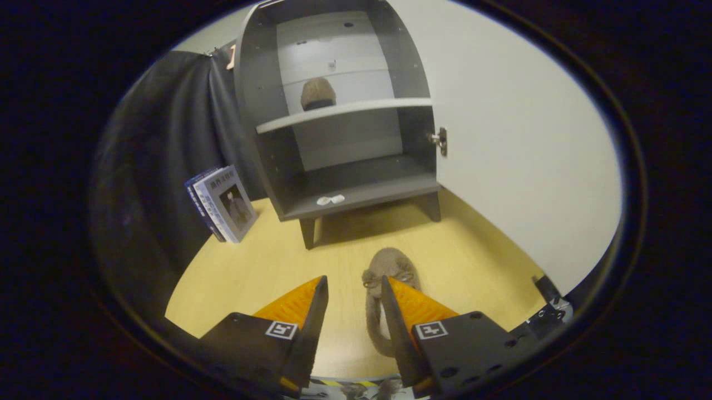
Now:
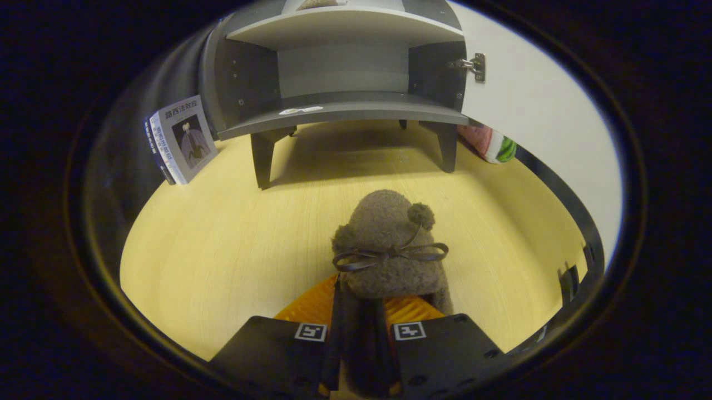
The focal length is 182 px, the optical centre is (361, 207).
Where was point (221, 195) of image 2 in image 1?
[276, 253]
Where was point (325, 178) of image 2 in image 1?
[351, 238]
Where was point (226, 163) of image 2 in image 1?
[270, 227]
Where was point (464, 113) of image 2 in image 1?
[438, 181]
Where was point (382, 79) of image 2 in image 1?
[380, 146]
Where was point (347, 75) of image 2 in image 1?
[352, 147]
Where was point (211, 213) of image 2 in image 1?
[271, 266]
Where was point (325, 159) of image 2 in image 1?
[348, 223]
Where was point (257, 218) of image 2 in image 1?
[310, 268]
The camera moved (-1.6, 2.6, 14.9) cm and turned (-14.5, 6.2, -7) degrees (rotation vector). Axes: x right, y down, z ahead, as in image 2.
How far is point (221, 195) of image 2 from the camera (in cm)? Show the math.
Match in image 1: (276, 253)
Lens distortion: too large to triangulate
Estimated depth ≈ 26.2 cm
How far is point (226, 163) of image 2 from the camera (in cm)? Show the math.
Match in image 1: (270, 227)
Lens distortion: too large to triangulate
Estimated depth ≈ 34.6 cm
